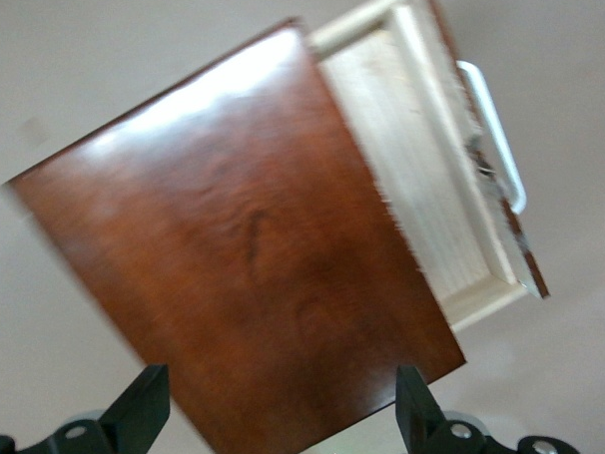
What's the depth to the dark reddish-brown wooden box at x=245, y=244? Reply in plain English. Somewhere near 32.3 cm.
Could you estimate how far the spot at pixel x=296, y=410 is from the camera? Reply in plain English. 36.6 cm.
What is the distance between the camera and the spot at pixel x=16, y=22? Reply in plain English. That's 45.3 cm.
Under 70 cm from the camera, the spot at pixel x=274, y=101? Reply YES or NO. YES.
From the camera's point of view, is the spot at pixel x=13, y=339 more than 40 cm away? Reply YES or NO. YES.
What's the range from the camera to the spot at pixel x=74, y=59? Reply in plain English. Its depth is about 46.7 cm.
